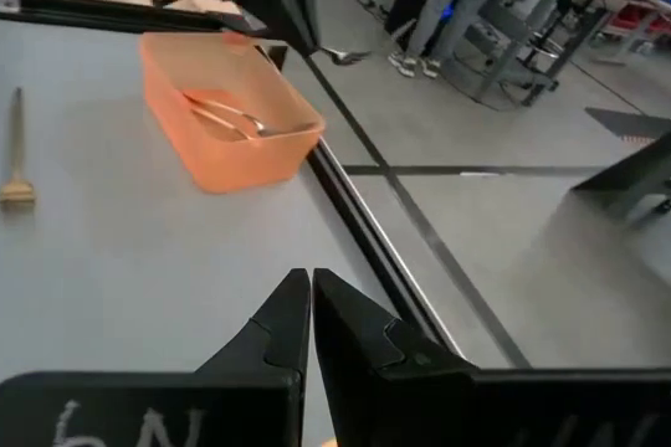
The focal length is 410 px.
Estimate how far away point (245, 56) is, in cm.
47.5
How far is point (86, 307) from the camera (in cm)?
27.0
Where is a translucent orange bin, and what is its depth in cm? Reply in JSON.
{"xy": [209, 63], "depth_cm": 47.2}
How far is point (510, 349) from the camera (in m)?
1.452
